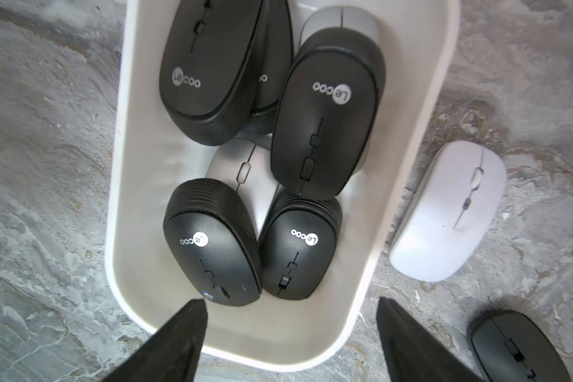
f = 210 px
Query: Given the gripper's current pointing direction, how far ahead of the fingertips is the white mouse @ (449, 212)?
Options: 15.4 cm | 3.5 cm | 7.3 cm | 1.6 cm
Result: 7.3 cm
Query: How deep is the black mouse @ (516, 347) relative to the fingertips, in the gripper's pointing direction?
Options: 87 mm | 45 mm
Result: 45 mm
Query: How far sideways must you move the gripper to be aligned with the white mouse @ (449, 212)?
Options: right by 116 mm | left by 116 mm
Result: right by 116 mm
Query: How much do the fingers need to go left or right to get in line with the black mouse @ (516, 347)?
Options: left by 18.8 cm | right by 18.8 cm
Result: right by 18.8 cm
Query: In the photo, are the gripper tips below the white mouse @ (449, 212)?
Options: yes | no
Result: yes
